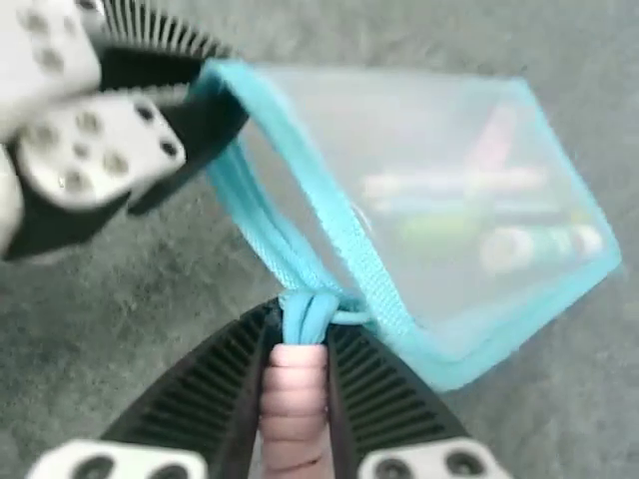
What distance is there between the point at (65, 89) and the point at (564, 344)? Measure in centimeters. Estimated: 29.0 centimeters.
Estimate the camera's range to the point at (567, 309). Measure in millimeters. 284 millimeters or so.
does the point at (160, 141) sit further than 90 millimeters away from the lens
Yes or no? Yes.
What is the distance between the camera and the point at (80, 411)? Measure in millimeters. Looks like 228 millimeters.
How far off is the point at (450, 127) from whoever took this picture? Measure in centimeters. The point at (450, 127) sits about 26.5 centimeters away.
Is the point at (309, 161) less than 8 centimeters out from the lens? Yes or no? No.
